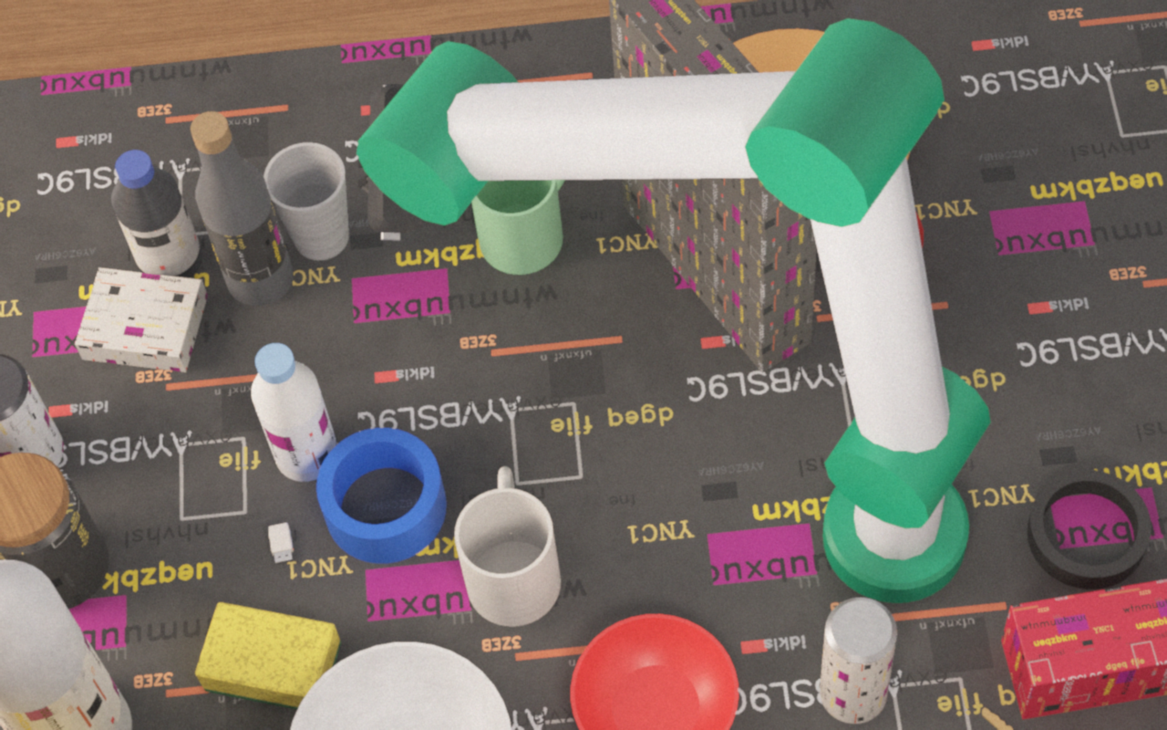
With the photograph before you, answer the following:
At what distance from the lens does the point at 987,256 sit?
2.039 m

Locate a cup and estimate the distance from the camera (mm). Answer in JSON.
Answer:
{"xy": [310, 198], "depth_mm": 2075}

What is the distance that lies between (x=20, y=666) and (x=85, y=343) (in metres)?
0.434

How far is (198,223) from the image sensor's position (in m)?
2.103

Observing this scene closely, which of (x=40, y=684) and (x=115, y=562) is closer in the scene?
(x=40, y=684)

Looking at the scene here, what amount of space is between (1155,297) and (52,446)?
951 mm

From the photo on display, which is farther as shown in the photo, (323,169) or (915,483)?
(323,169)

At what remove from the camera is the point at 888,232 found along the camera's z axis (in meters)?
1.509

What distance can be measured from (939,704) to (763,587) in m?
0.171

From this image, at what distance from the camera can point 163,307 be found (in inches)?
79.85

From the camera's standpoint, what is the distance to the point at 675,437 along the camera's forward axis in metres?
1.969

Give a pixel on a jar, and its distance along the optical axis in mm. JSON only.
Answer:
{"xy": [50, 526], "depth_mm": 1811}

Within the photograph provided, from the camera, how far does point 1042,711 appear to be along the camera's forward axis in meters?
1.820

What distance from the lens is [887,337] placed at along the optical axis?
159.5 cm

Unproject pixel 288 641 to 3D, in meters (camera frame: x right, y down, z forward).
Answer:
(-0.235, 0.220, 1.857)

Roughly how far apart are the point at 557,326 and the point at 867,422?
16.16 inches

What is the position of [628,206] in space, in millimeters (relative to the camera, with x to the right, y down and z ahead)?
(40, -141, 2074)

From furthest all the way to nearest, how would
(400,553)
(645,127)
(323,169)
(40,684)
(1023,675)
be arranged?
(323,169)
(400,553)
(1023,675)
(40,684)
(645,127)

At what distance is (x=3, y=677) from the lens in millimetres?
1654
